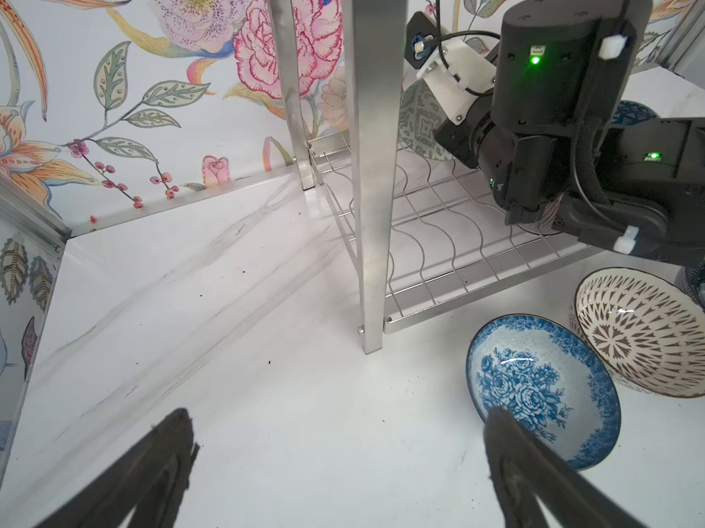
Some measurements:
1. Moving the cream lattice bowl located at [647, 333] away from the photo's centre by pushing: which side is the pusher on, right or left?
left
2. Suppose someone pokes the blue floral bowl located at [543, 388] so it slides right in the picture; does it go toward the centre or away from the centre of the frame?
away from the centre
